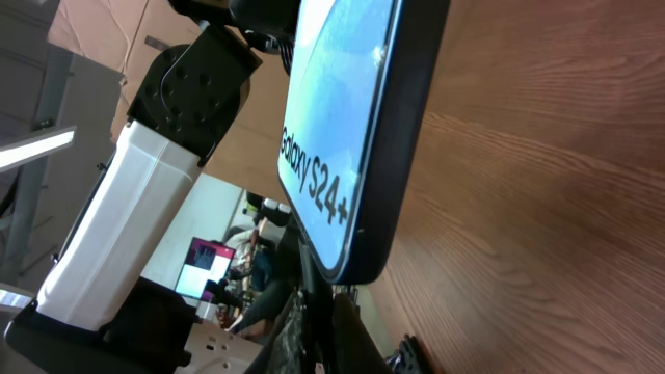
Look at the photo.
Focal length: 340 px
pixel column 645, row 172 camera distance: 33.5 cm
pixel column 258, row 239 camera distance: 362.4 cm
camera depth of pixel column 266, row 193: 86.8 cm
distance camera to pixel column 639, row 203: 33.0 cm
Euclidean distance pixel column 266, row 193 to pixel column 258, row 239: 287.7 cm
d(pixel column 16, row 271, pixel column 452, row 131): 450.6 cm
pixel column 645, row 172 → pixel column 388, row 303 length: 47.6 cm
